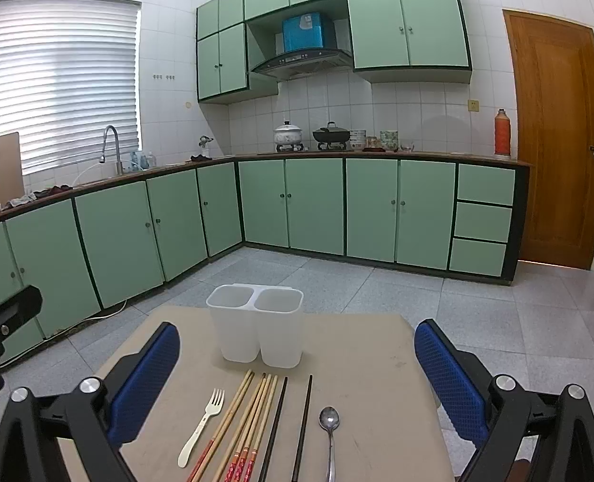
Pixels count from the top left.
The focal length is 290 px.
Prompt: What's the distance to point 334,288 from the camera position? (Unit: meters) Roughly is fine.
Response: 1.8 m

Prompt: Tell me the distance from the viewpoint to point 286,17. (Unit: meters) Roughly is fine.
Response: 1.9 m

Prompt: How far from the camera would you say point 363,108 is? (Unit: meters) Roughly is fine.
Response: 2.2 m

Prompt: Point 290,465 closer than point 368,197?
Response: yes

Prompt: Quick one: depth of point 385,134? (Unit: meters) Roughly is fine.
Response: 1.8 m

Prompt: Depth of point 138,36 from the viewer? (Unit: meters) Roughly is fine.
Response: 1.7 m

